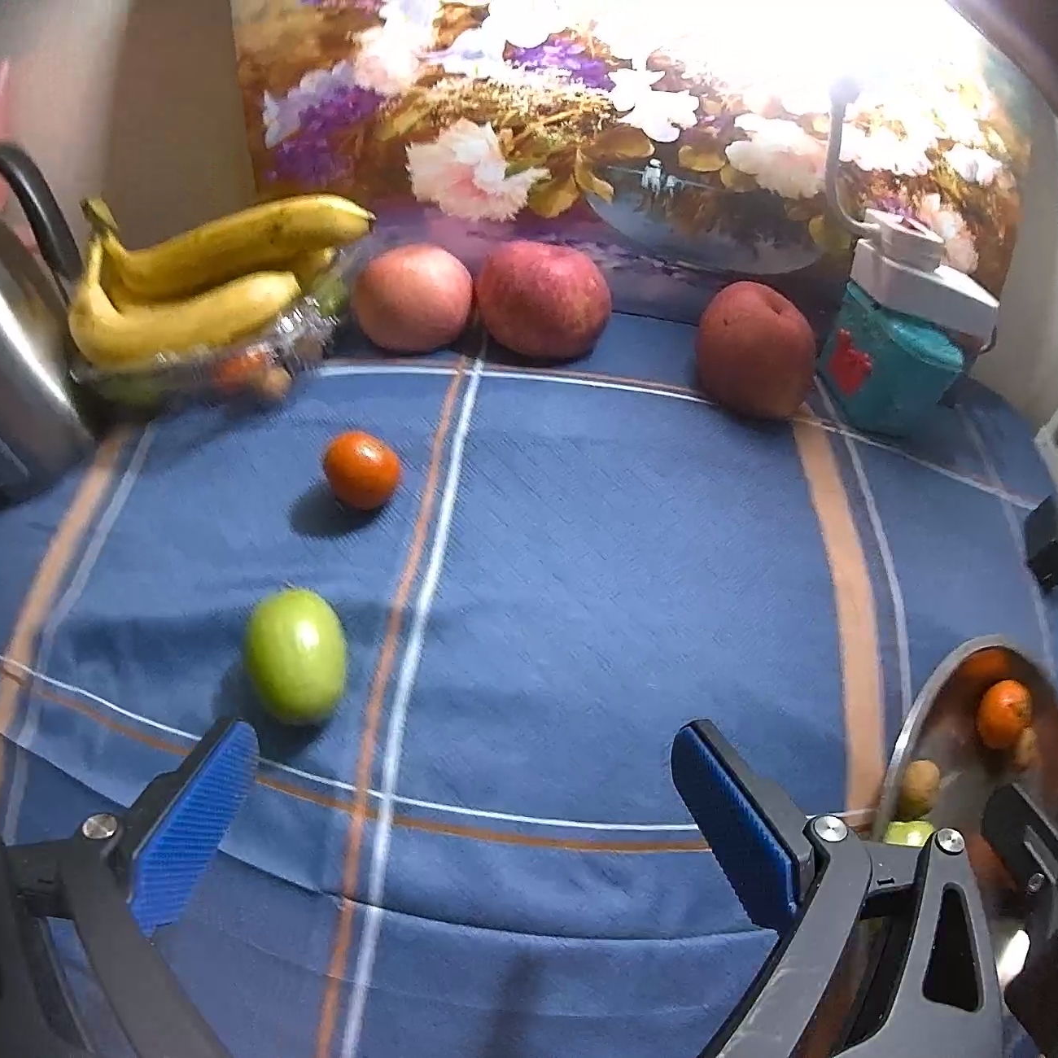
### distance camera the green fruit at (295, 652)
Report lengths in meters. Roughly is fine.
about 0.17 meters

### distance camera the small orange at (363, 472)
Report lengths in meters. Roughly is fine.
about 0.21 meters

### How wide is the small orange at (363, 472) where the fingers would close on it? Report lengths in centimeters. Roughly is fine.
about 4 centimeters

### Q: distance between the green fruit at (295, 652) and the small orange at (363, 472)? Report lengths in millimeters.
about 85 millimeters

